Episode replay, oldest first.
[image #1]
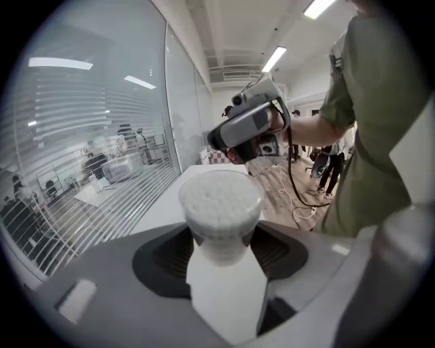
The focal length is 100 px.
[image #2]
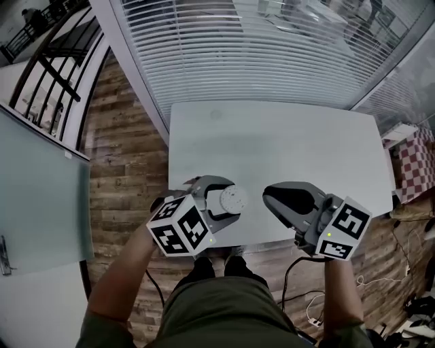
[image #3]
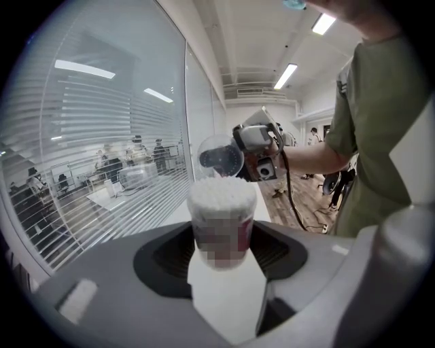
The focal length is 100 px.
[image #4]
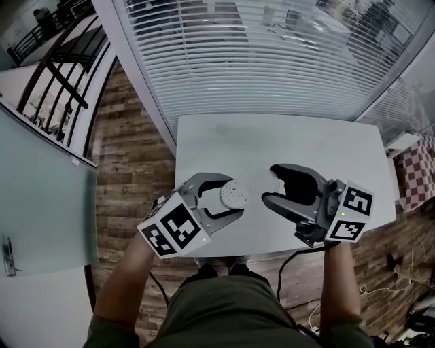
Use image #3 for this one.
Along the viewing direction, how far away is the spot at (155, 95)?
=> Roughly 18.6 inches.
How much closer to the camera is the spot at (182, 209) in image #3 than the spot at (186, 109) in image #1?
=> 17.4 inches.
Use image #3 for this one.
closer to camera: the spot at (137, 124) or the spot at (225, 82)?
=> The spot at (137, 124).
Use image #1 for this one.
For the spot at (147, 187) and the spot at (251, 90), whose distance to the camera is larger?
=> The spot at (147, 187).
